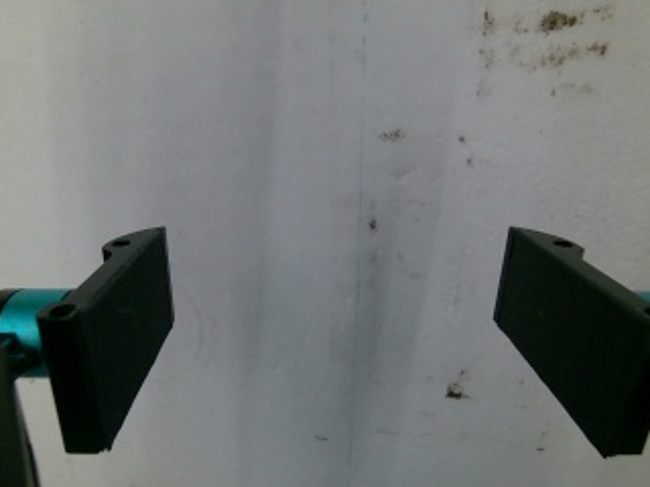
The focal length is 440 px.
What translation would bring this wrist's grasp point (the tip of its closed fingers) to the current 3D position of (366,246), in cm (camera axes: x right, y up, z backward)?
(1.3, 0.6, -4.9)

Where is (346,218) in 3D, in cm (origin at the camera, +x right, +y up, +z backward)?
(0.7, 0.9, -16.0)

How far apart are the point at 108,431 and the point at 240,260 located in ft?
0.318

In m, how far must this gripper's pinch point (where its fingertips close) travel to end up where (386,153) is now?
0.059

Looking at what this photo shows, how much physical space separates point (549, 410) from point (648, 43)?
13.3 cm

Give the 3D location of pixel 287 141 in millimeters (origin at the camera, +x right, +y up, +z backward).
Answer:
(-13, 36, -154)

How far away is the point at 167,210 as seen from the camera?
16.2 cm

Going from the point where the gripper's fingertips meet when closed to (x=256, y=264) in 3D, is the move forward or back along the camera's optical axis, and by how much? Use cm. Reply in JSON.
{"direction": "forward", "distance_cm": 5.2}

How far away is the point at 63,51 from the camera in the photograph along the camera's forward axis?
148mm

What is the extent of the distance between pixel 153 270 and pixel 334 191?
0.077 m

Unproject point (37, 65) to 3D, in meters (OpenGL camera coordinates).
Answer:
(-0.103, 0.064, -0.150)

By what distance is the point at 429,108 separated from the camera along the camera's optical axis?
15.0 cm

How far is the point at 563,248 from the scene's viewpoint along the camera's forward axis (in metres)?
0.094

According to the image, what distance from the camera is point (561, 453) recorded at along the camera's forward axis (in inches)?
7.14

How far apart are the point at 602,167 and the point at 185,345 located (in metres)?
0.165

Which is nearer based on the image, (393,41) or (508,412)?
(393,41)

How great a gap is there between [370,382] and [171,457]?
95 millimetres

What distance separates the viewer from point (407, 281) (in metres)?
0.165

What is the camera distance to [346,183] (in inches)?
6.18

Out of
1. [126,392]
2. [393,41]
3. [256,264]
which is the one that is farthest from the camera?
[256,264]

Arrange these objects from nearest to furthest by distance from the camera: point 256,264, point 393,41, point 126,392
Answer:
point 126,392
point 393,41
point 256,264

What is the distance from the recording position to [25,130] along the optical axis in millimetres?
156

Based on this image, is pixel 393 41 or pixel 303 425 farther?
pixel 303 425

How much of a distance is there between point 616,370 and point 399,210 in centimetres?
9.3

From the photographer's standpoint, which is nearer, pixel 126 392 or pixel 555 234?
pixel 126 392

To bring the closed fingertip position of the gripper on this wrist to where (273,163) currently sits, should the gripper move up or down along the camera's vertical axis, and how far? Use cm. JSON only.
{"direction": "up", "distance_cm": 3.6}

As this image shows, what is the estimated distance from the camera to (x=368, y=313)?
0.169 meters
